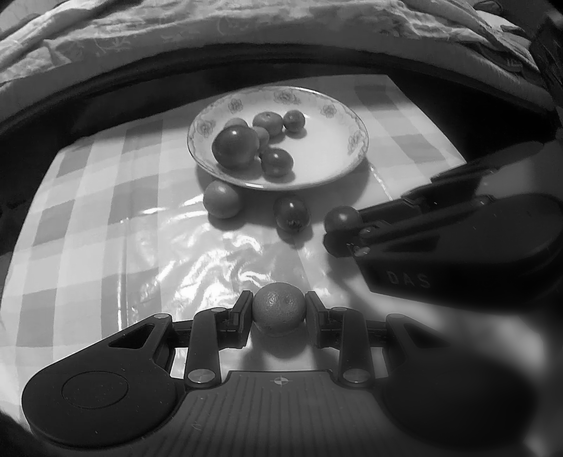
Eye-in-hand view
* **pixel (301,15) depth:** 240 mm
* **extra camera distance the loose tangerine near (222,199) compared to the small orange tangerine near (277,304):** 69 mm
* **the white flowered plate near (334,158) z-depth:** 259 mm
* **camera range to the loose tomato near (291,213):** 201 mm
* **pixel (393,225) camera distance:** 114 mm
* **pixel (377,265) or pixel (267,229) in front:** Pixel (377,265)
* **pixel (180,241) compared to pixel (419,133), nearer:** Pixel (180,241)
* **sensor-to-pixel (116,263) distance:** 194 mm
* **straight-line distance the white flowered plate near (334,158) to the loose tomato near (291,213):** 99 mm
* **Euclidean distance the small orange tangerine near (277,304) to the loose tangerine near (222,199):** 106 mm
